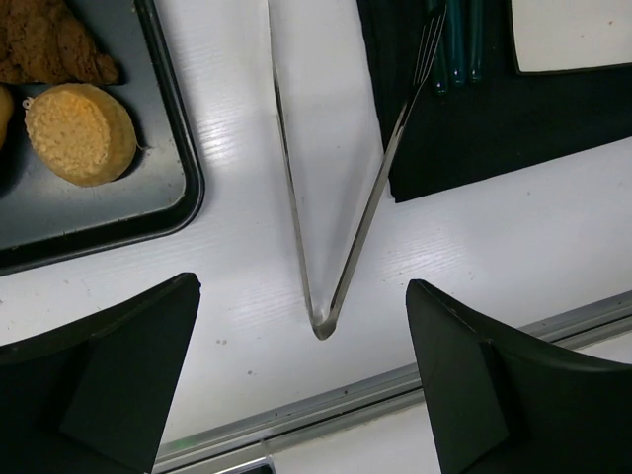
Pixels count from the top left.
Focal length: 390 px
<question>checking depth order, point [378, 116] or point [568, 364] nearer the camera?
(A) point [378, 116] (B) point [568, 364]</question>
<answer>(B)</answer>
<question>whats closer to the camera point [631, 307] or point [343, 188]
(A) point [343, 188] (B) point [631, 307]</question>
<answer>(A)</answer>
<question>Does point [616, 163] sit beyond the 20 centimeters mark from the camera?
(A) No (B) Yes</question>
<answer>(B)</answer>
